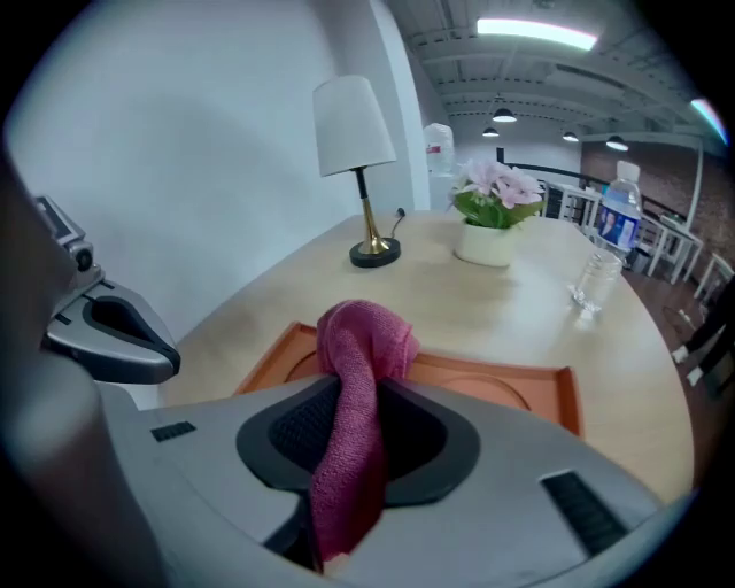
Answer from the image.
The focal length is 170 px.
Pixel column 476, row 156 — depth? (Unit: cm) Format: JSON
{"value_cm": 320.7}
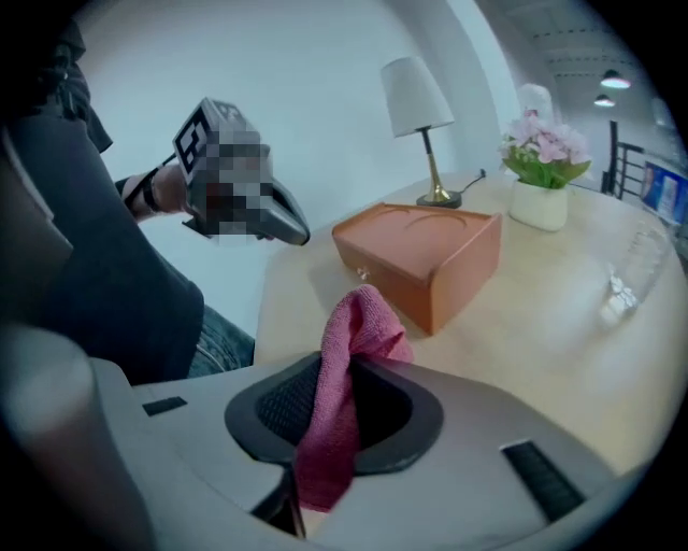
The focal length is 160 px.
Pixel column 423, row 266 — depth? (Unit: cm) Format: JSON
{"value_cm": 14.6}
